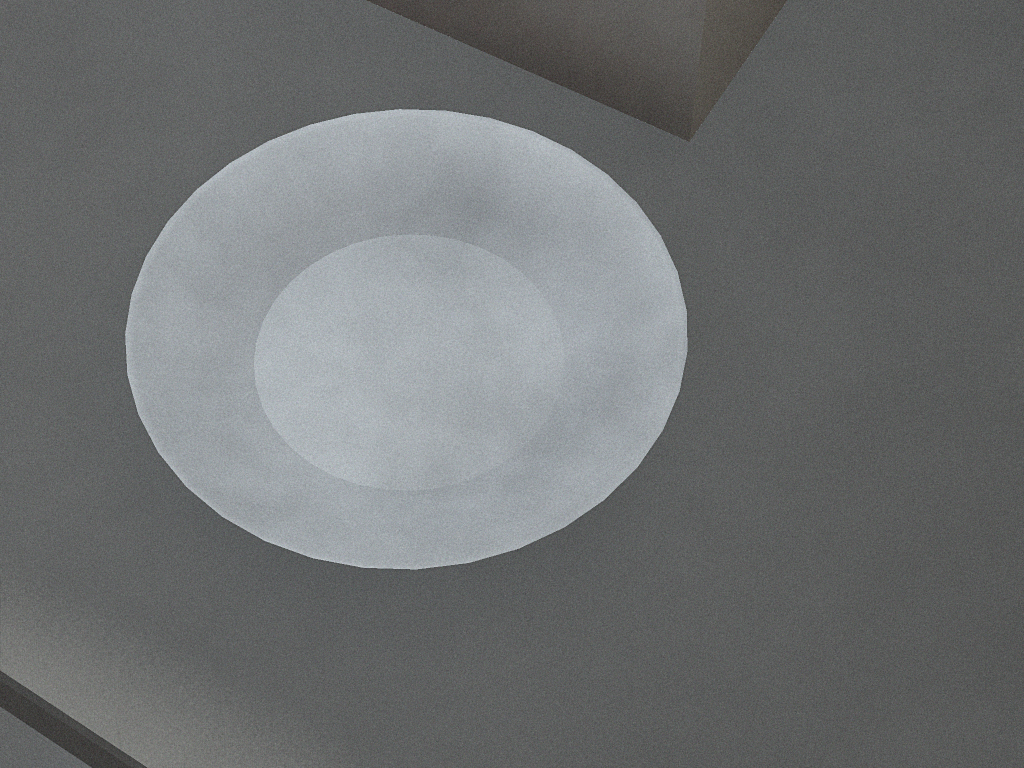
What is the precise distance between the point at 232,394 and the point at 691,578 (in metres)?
0.156

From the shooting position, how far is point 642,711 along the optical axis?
0.620 meters

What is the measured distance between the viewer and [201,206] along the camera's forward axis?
0.694 m

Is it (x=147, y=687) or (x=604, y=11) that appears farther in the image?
(x=604, y=11)

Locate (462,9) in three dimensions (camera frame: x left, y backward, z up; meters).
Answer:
(0.018, -0.751, 0.132)

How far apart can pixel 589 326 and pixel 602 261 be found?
23mm

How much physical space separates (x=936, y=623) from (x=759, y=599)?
5.3 cm

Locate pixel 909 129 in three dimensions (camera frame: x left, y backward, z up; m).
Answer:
(-0.139, -0.744, 0.089)

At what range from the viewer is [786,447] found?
0.671m

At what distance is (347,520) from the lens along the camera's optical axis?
64.0 centimetres

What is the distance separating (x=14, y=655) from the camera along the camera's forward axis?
628 millimetres

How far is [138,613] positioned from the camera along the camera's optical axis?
2.088ft

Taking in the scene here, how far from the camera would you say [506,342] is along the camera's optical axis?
68.7cm

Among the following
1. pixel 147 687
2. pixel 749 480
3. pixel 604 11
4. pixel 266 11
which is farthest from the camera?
pixel 266 11

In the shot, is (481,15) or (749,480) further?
(481,15)

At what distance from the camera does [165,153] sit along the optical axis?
0.735m

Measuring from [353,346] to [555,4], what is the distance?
0.456ft

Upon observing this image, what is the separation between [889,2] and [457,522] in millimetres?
276

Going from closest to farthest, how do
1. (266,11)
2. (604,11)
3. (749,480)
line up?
(749,480)
(604,11)
(266,11)

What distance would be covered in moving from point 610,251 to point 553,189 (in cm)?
3.1

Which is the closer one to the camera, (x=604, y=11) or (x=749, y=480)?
(x=749, y=480)

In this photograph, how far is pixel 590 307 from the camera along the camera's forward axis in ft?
2.262

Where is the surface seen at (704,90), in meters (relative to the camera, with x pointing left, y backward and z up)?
(-0.066, -0.728, 0.101)
